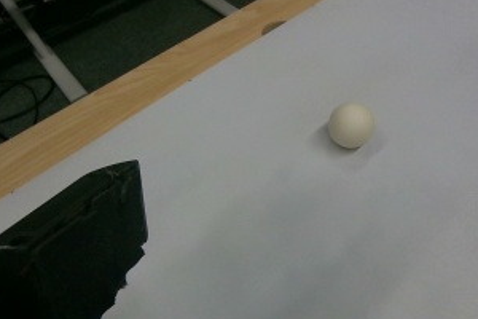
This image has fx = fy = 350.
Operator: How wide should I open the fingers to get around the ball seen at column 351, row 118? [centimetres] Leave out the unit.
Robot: 3.8
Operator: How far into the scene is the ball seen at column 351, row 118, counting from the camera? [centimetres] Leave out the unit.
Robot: 29.1
